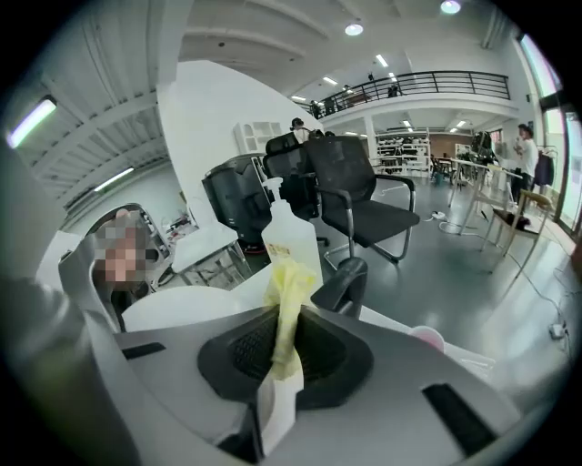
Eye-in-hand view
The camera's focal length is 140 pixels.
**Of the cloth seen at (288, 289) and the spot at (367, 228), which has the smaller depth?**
The cloth seen at (288, 289)

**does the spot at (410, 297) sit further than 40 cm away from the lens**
Yes

